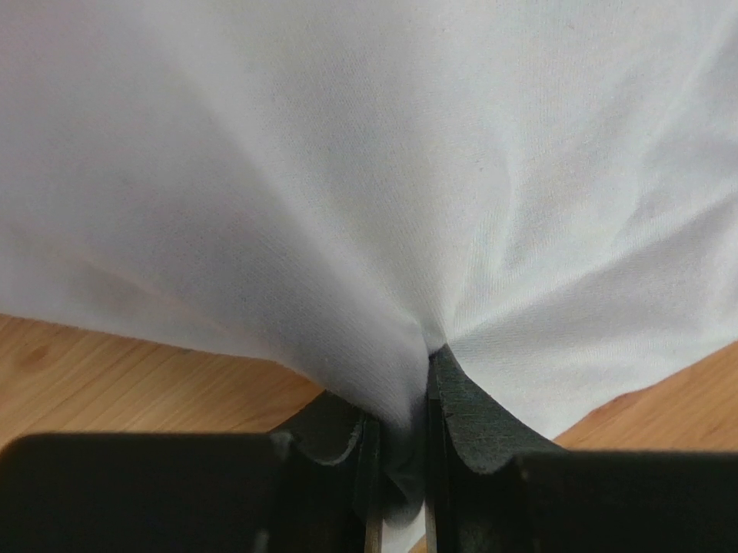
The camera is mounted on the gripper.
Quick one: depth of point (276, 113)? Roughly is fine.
From where the picture was taken, point (276, 113) is about 12 cm away.
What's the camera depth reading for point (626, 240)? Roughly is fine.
The image puts point (626, 240) at a depth of 17 cm.
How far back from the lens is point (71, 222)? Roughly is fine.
The range from the camera to point (71, 222) is 11 cm.
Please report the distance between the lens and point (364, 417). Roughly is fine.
In this image, the depth of point (364, 417) is roughly 8 cm.
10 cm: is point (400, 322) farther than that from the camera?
yep
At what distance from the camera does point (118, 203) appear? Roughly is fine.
Seen from the camera, point (118, 203) lies at a depth of 11 cm.
